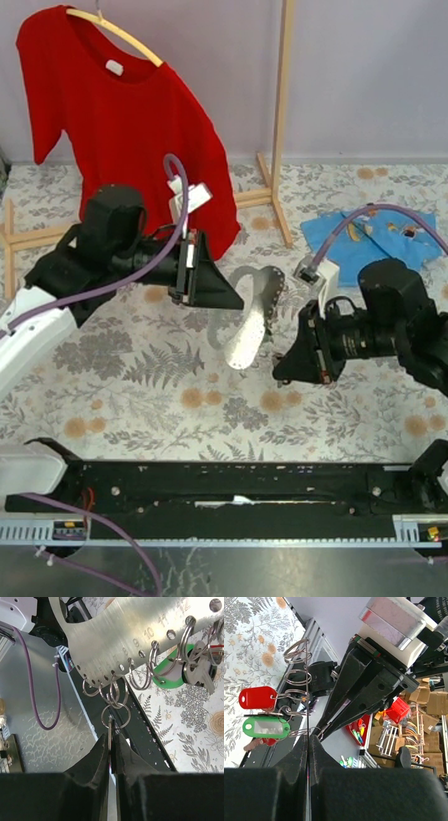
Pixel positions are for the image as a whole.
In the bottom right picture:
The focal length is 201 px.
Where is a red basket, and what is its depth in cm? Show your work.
Position in the image: (398, 709)
Edges: (390, 718), (406, 703)
Apparent span = √((406 - 390)² + (718 - 703)²) = 22 px
Actual span ≈ 35.4 cm
Depth = focal length · actual span / apparent span = 201 · 35.4 / 22 = 323.4 cm
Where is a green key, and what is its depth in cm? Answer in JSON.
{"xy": [265, 727], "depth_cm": 17.2}
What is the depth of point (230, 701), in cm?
43.5
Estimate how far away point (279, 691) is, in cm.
55.7
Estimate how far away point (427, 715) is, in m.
3.733
